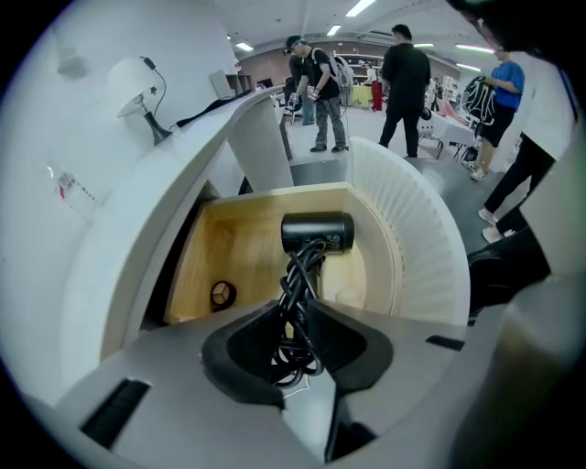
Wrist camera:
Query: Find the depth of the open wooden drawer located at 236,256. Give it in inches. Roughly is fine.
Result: 11 inches
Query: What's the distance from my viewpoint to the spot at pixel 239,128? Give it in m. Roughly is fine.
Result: 0.51 metres
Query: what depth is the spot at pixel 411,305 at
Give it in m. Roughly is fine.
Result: 0.10 metres
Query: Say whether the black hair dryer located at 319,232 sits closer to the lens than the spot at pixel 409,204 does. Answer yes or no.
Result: No
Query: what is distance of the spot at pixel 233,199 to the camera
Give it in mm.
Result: 242 millimetres
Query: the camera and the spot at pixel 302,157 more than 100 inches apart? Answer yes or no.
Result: No
